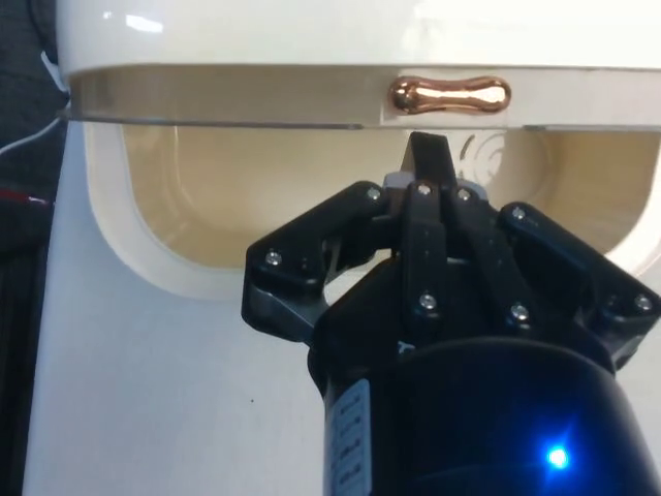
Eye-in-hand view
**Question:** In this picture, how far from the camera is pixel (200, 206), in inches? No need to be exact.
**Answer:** 20in.

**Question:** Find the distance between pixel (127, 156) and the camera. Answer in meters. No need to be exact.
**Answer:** 0.36m.

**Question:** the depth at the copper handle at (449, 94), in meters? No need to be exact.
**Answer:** 0.23m.

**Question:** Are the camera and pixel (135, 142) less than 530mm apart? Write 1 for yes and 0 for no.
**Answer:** 1

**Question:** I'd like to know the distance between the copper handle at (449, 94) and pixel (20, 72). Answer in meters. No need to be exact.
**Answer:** 1.27m.

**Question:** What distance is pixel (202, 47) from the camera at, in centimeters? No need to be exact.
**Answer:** 23cm.

